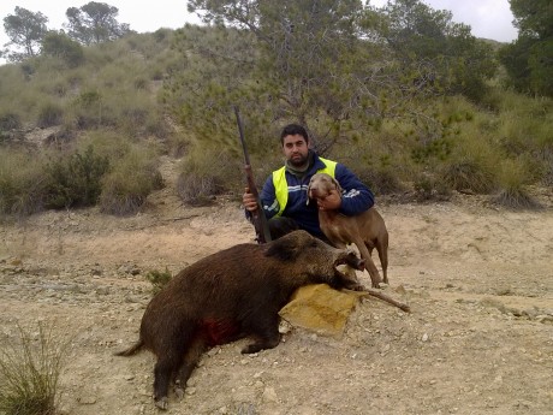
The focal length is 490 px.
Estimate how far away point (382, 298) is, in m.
3.54
